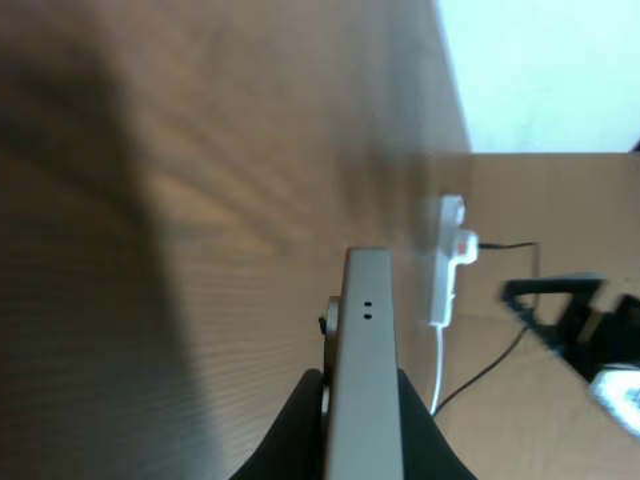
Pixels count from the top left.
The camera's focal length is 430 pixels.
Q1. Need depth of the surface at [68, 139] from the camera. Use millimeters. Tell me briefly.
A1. Close to 116 millimeters.

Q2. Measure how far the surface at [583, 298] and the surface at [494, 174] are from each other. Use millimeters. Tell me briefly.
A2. Approximately 842 millimeters.

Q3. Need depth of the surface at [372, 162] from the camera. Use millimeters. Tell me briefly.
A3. Maybe 350 millimeters.

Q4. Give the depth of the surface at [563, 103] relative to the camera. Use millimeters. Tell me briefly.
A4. 759 millimeters.

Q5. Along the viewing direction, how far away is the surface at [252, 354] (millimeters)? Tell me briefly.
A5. About 205 millimeters.

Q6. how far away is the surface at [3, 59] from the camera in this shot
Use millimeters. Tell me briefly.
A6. 101 millimeters or so.

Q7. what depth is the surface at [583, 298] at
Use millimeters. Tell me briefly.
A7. Approximately 291 millimeters.

